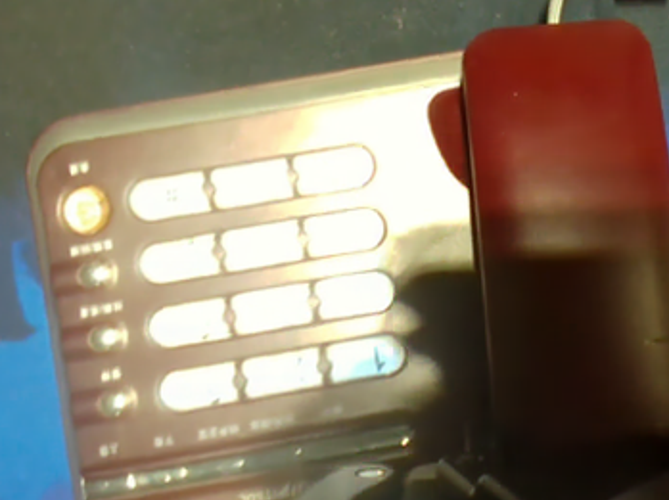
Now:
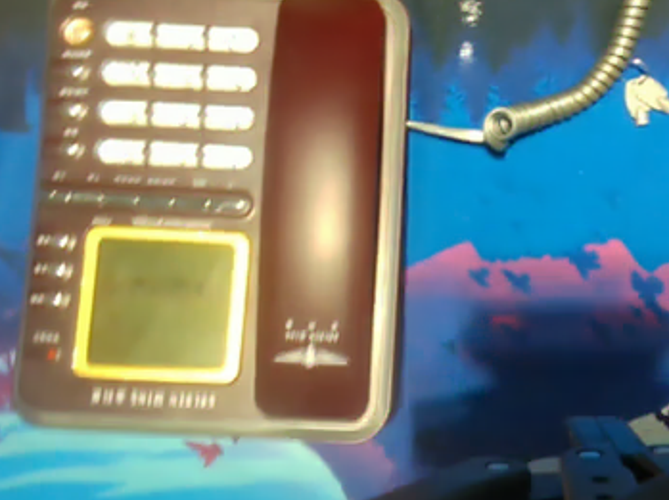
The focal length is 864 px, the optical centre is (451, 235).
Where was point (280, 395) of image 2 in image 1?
out of view
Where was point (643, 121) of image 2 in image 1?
out of view
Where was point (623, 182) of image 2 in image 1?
out of view
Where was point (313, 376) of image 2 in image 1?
out of view
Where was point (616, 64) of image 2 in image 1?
out of view
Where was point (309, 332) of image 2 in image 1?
out of view
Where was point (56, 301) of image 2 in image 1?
out of view
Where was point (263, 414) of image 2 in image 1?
out of view
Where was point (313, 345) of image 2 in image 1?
out of view
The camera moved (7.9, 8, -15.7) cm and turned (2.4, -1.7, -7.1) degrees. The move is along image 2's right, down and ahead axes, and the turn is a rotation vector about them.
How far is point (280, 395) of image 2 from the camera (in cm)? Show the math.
Same point in image 1: out of view, so can't triangulate
Estimated depth: about 38.9 cm
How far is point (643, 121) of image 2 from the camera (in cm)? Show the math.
Same point in image 1: out of view, so can't triangulate
Estimated depth: about 43.2 cm
